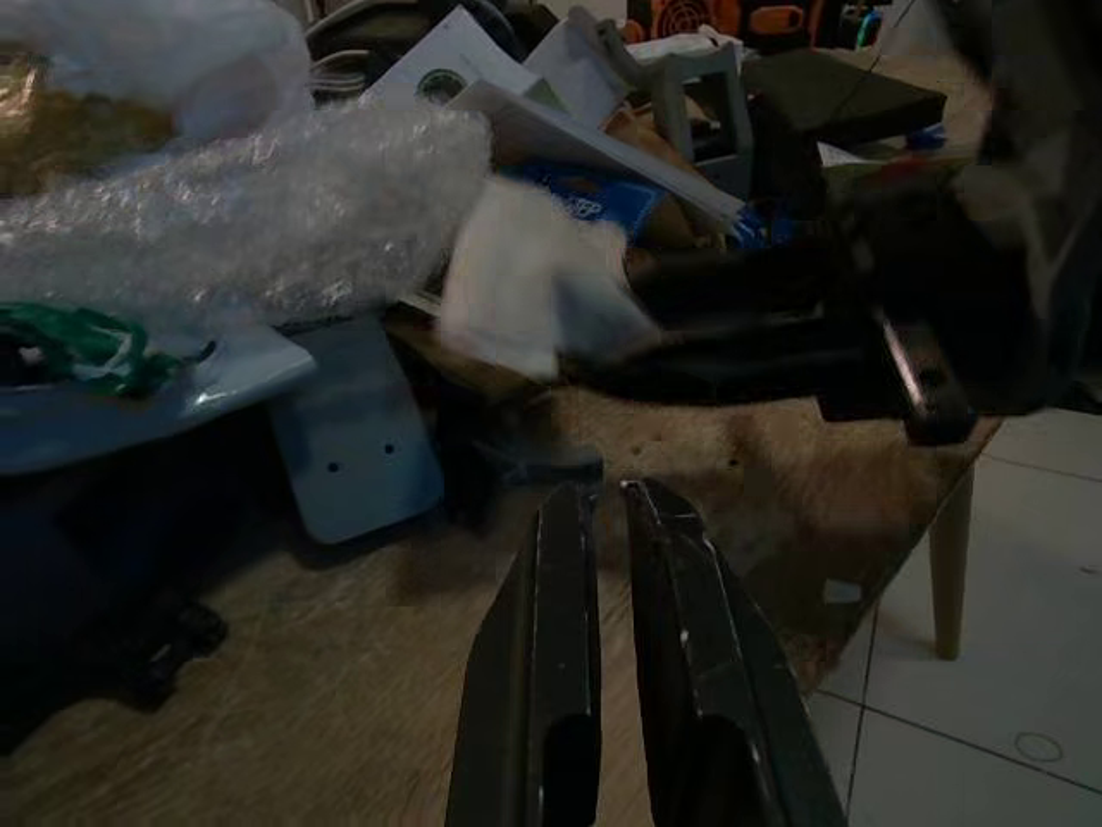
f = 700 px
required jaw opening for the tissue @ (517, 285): 6 cm
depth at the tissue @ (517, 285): 18 cm
